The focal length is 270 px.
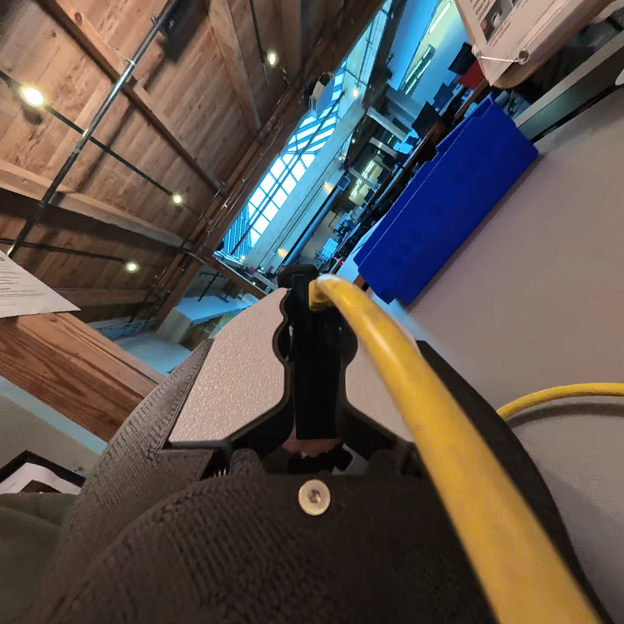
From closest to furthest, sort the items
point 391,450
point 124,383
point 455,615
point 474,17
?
point 455,615 → point 391,450 → point 474,17 → point 124,383

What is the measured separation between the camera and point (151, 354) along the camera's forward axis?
15.688 feet

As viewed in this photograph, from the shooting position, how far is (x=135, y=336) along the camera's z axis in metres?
4.899

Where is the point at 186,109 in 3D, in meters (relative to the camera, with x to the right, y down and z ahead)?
(-1.613, -2.627, 3.501)

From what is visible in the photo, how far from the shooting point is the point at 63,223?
301.5 centimetres

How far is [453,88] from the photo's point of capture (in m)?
4.572

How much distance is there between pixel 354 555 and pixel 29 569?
0.377 metres

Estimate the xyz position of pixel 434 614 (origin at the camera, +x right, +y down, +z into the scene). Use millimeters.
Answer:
(17, 42, 38)

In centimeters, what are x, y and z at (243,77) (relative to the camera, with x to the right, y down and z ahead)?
(-90.2, -312.4, 358.3)

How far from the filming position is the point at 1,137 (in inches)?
83.32

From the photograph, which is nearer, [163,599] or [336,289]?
[163,599]

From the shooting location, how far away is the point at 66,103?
7.687 ft

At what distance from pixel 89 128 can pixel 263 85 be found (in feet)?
11.380

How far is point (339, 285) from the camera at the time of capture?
0.296 ft

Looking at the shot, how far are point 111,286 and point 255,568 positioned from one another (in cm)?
544.3

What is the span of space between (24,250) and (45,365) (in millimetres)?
3106

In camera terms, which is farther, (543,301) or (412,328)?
(412,328)

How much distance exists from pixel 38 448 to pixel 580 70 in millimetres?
4146

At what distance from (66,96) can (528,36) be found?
3.452 meters

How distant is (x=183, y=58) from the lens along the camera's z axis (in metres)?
3.014

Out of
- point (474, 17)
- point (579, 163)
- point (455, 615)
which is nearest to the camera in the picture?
point (455, 615)

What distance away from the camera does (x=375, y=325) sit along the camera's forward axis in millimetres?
69

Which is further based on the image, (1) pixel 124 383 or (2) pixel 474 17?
(1) pixel 124 383
